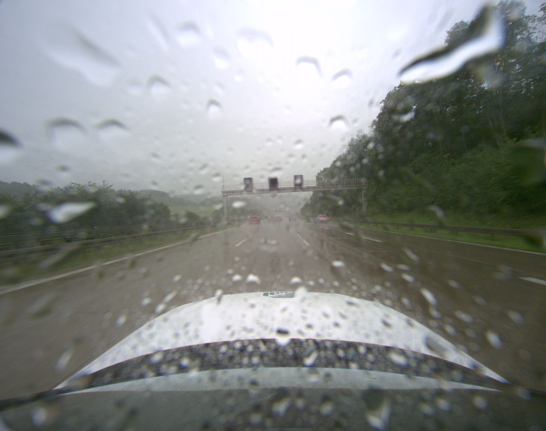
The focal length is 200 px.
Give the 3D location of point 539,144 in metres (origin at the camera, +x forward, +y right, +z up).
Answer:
(10.22, 13.17, 3.46)

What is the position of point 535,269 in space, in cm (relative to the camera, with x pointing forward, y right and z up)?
(533, 676, -142)

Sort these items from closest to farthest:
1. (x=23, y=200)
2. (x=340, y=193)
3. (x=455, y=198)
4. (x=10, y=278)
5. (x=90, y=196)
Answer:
(x=10, y=278), (x=455, y=198), (x=23, y=200), (x=90, y=196), (x=340, y=193)

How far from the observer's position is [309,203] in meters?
33.6

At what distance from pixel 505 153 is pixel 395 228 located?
8889mm

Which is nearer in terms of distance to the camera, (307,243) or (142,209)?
(307,243)

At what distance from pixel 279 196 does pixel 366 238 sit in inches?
861

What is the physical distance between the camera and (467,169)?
53.9 ft

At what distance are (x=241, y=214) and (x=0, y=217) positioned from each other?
2770 cm

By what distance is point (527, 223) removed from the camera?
11505 mm

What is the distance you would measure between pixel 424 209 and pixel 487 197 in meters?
7.15

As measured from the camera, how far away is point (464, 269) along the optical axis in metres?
5.46

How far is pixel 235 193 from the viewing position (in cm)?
3389

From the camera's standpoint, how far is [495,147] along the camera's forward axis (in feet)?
43.4

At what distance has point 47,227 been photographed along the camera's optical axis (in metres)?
27.6

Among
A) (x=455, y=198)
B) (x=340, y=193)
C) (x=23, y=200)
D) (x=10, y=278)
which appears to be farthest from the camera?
(x=340, y=193)

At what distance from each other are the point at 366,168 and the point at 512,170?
4042 centimetres

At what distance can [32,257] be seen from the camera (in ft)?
19.9

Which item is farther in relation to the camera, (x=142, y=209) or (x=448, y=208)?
(x=142, y=209)

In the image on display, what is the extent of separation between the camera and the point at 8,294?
4442mm

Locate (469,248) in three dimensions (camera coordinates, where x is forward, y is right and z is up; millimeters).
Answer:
(8377, 7898, -1381)

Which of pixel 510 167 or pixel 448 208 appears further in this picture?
pixel 448 208

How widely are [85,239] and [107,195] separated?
32.5 metres
